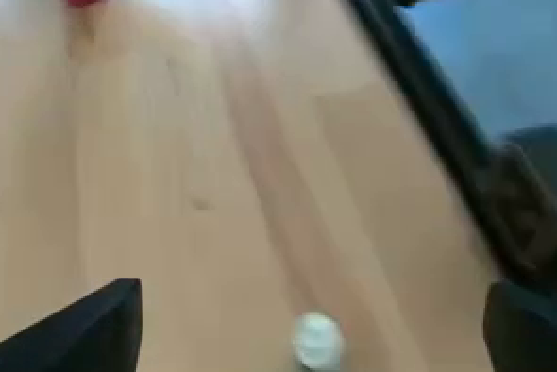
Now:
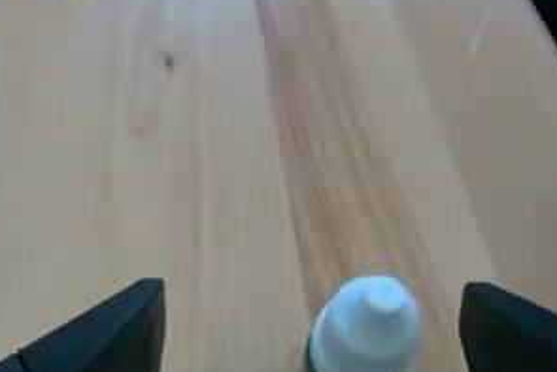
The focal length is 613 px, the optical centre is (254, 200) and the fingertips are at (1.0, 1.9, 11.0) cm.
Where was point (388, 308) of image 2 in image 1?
[319, 327]
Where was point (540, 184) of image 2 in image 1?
[421, 235]
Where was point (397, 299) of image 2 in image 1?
[322, 323]
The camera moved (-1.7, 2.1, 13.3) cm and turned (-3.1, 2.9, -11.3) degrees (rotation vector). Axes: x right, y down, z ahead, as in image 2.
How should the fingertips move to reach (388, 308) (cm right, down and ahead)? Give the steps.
Same point in image 1: (319, 327)
Lens distortion: small
Corrected for the turn = (319, 327) rotated by (3.1, -2.9, 11.3) degrees = (265, 300)
Shift in x = 265 − 388 = -123 px
Pixels from centre = 265 − 254 = 11 px
Depth = (focal length × move right − pixels from centre × move ahead) / shift = (613 × (-1.7) − 11 × 13.3) / (-123) = (-1042.1 − 146.3) / (-123) = -1188.4 / (-123) = 9.7 cm
Right of the camera = (x − centre x) × depth / focal length = (388 − 254) × 9.7 / 613 = 2.1 cm
Down from the camera = (y − centre y) × depth / focal length = (308 − 200) × 9.7 / 613 = 1.7 cm
Offset = (right, down, depth) − fingertips = (2.1, 1.7, 9.7) − (1.0, 1.9, 11.0) = (1.1, -0.2, -1.3) cm
Is that point where the fingertips would close? yes
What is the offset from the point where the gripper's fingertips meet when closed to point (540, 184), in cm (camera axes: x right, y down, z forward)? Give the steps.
Same point in image 1: (421, 235)
Lens distortion: small
Corrected for the turn = (421, 235) rotated by (3.1, -2.9, 11.3) degrees = (381, 230)
Shift in x = 381 − 540 = -159 px
Pixels from centre = 381 − 254 = 127 px
Depth = (focal length × move right − pixels from centre × move ahead) / shift = (613 × (-1.7) − 127 × 13.3) / (-159) = (-1042.1 − 1689.1) / (-159) = -2731.2 / (-159) = 17.2 cm
Right of the camera = (x − centre x) × depth / focal length = (540 − 254) × 17.2 / 613 = 8.0 cm
Down from the camera = (y − centre y) × depth / focal length = (184 − 200) × 17.2 / 613 = -0.4 cm
Offset = (right, down, depth) − fingertips = (8.0, -0.4, 17.2) − (1.0, 1.9, 11.0) = (7.0, -2.3, 6.2) cm
Is that point where the fingertips would close? no
